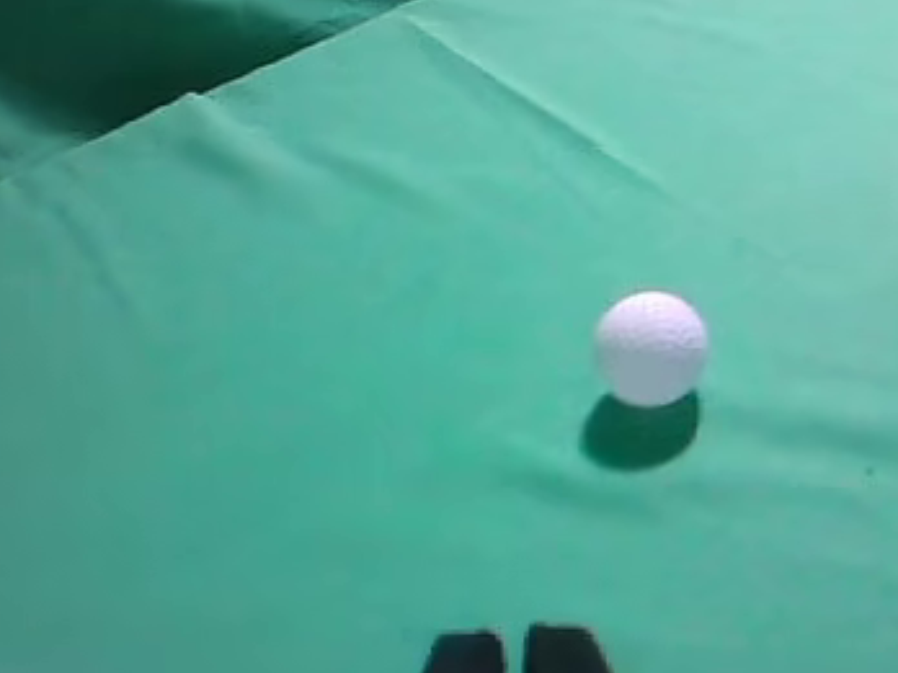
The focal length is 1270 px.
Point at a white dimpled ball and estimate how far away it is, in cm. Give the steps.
Location: (654, 333)
Endpoints: (652, 292), (652, 406)
Size in the image = 406 - 292 = 114 px
Actual size ~ 3.9 cm
Depth = focal length * actual size / size in the image = 1270 * 3.9 / 114 = 43.4 cm
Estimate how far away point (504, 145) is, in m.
0.607
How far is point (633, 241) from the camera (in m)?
0.528
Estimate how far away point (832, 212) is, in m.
0.513
